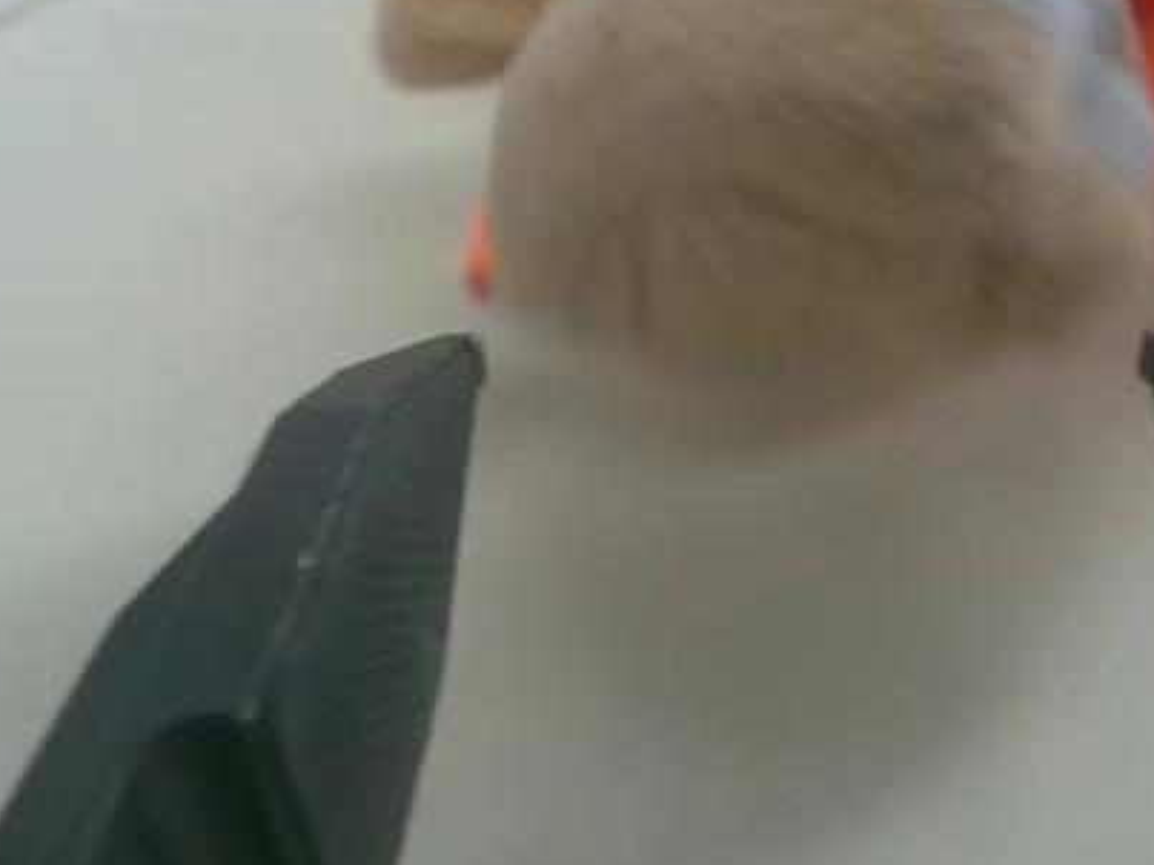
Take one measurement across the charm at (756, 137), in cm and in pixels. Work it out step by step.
True size ≈ 7.0 cm
Edges: (489, 225), (1125, 16)
Apparent size = √((1125 − 489)² + (225 − 16)²) = 669 px
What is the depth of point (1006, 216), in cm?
10.3
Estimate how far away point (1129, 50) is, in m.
0.117
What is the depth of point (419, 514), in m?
0.082
